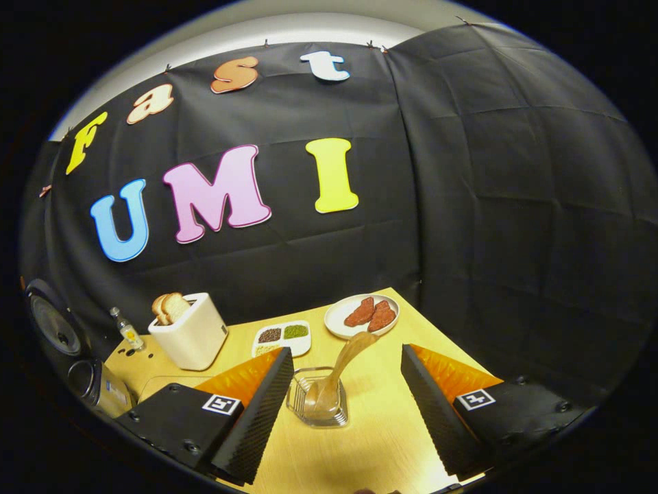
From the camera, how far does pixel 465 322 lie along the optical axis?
78.4 cm

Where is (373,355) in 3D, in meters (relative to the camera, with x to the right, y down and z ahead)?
(0.088, 0.254, 0.401)

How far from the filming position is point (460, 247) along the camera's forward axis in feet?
2.533

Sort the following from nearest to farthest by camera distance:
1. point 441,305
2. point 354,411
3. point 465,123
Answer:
point 354,411 → point 465,123 → point 441,305

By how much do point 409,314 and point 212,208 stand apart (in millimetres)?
694

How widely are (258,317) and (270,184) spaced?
531 mm

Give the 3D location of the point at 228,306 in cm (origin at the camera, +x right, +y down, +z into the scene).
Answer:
(-36.2, 23.6, 70.5)

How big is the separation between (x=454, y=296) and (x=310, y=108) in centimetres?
107.3

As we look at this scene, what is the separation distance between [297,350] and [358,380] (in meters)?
0.170

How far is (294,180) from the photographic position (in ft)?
2.407

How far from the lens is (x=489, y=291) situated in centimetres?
68.0

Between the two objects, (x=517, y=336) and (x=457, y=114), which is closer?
(x=517, y=336)

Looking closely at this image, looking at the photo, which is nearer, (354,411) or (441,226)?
(354,411)

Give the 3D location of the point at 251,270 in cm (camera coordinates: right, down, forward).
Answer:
(-26.7, 9.0, 71.9)

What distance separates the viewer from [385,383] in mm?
314

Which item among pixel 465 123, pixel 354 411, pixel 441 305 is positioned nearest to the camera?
pixel 354 411

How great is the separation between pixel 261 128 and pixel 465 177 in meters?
0.804

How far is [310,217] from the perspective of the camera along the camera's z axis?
76.6 centimetres

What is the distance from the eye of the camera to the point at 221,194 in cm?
65.1

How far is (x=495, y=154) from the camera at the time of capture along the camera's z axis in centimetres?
57.2

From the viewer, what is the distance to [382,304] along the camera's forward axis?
55.2 centimetres

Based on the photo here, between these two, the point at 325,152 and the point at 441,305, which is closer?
the point at 325,152

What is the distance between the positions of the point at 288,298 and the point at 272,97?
0.889 m
